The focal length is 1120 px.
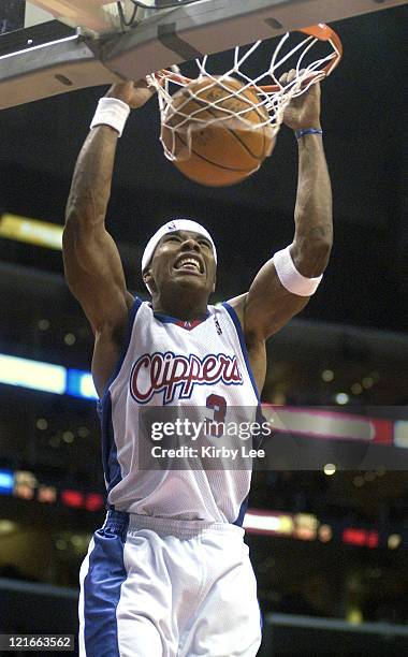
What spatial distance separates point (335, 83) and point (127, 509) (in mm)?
5325

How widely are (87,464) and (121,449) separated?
477 centimetres

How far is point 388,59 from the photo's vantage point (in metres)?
7.83

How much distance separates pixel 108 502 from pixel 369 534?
202 inches

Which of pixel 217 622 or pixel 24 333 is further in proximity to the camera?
pixel 24 333

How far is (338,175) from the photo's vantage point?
789 cm

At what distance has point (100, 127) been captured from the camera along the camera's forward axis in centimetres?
321

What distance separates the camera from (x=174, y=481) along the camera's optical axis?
3025mm

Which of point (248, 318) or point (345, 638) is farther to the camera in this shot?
point (345, 638)

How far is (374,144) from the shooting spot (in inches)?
316

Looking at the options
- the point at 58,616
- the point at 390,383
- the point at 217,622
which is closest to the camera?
the point at 217,622

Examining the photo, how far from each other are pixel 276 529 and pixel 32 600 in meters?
1.76

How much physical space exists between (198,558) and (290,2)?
1451 millimetres

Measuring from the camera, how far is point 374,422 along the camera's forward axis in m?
8.14

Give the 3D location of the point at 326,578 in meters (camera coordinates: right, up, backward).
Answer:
(0.88, -1.79, -8.00)

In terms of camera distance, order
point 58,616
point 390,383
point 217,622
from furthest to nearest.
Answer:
1. point 390,383
2. point 58,616
3. point 217,622

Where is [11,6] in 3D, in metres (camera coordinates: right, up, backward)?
(-0.57, 0.95, -3.30)

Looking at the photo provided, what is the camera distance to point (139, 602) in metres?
2.87

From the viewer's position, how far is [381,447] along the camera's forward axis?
8008 mm

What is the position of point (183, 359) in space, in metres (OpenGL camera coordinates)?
(-0.06, -0.09, -3.19)

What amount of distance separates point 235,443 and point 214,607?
0.46m

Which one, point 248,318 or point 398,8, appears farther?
point 398,8

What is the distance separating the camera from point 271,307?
339 centimetres
